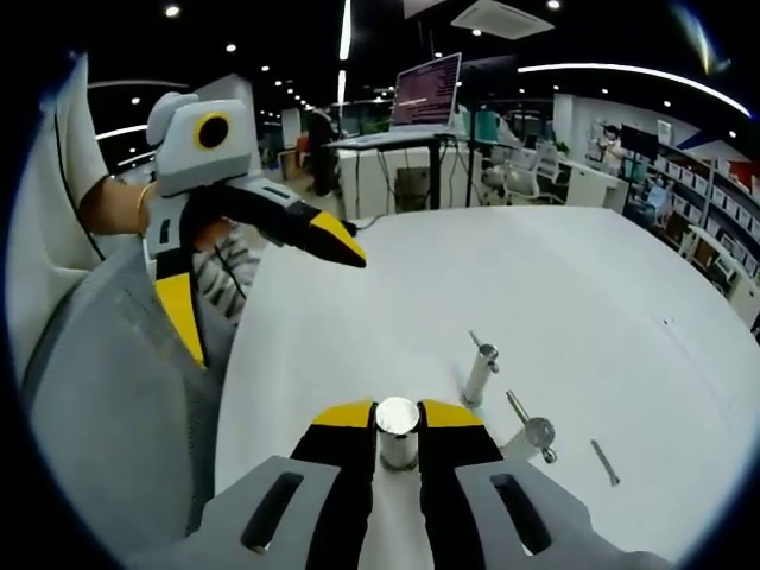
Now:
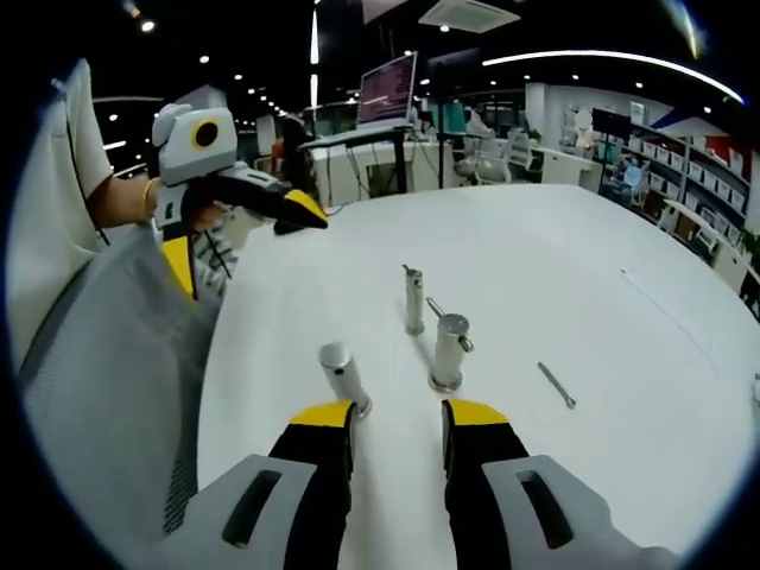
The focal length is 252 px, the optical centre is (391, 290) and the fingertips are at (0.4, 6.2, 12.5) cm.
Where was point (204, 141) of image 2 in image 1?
[210, 142]
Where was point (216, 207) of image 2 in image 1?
[224, 222]
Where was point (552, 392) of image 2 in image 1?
[601, 470]
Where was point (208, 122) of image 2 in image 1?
[216, 117]
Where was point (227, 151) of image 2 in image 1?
[239, 155]
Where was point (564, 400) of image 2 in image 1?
[610, 478]
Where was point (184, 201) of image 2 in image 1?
[184, 217]
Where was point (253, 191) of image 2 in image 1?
[270, 209]
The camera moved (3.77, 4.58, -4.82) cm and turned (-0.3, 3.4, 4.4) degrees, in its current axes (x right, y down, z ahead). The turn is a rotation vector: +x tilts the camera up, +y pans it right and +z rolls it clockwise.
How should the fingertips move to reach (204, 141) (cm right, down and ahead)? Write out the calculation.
Same point in image 1: (210, 142)
Lens distortion: too large to triangulate
Depth ≈ 14.2 cm
Right of the camera ≈ -16.0 cm
Down from the camera ≈ -12.8 cm
From the fingertips = (right, down, depth) - fingertips = (-16.0, -12.8, 14.2) - (0.4, 6.2, 12.5) = (-16.4, -19.0, 1.7) cm
Is that point where the fingertips would close? no
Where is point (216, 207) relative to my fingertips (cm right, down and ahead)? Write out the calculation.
Same point in image 1: (224, 222)
Lens distortion: too large to triangulate
Depth ≈ 20.3 cm
Right of the camera ≈ -18.0 cm
Down from the camera ≈ -8.6 cm
From the fingertips = (right, down, depth) - fingertips = (-18.0, -8.6, 20.3) - (0.4, 6.2, 12.5) = (-18.4, -14.8, 7.8) cm
Is that point where the fingertips would close? no
